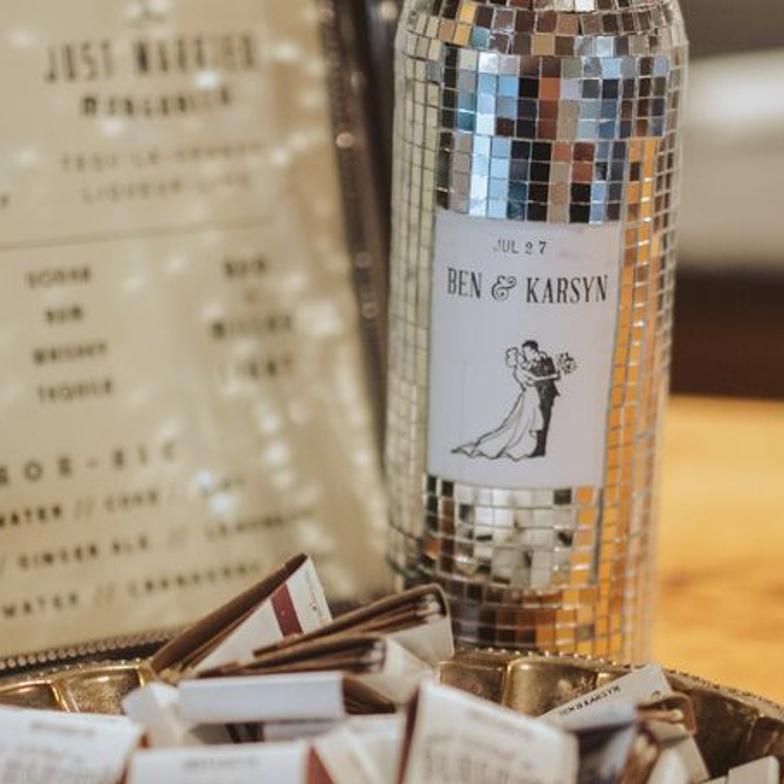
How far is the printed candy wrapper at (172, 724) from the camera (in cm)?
52.9
